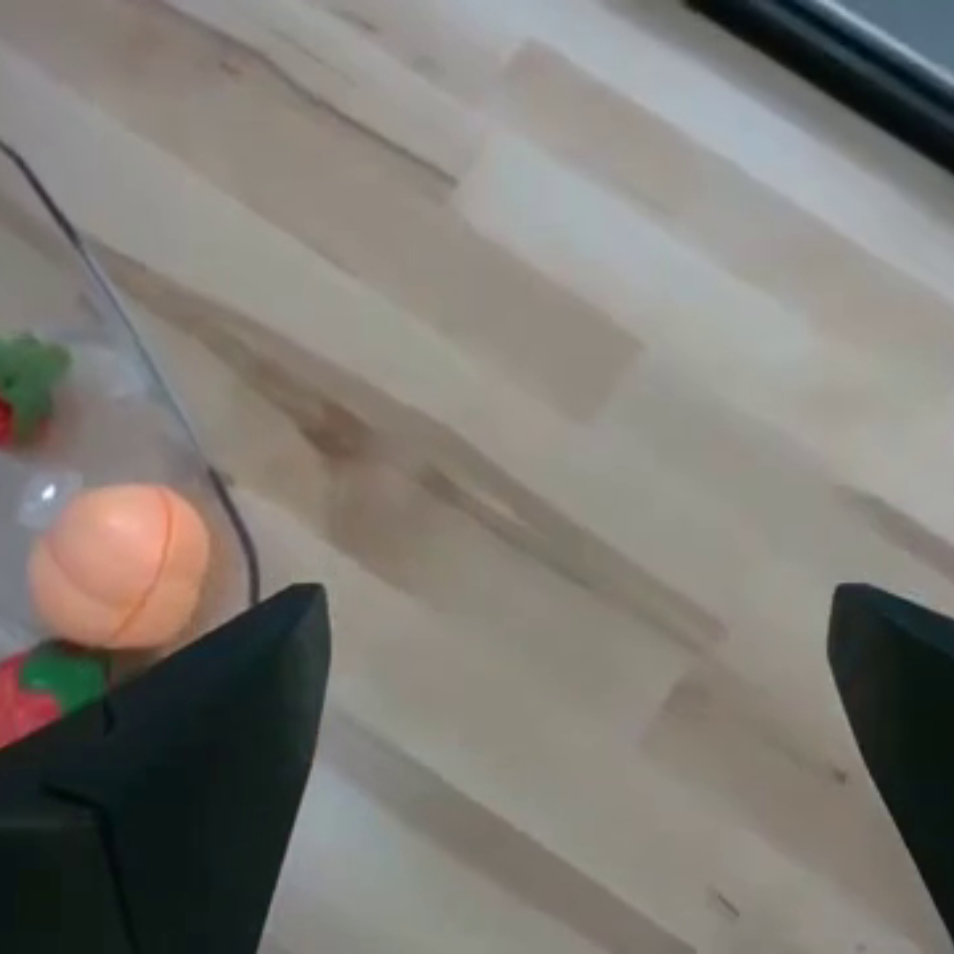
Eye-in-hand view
Question: lateral offset of the red toy strawberry at (6, 372) from the end effector's fingertips. Tell me briefly.
Answer: Approximately 7.2 inches left.

Question: the depth at the red toy strawberry at (6, 372)? Answer in a sentence.
Answer: It's roughly 11.2 inches from the lens.

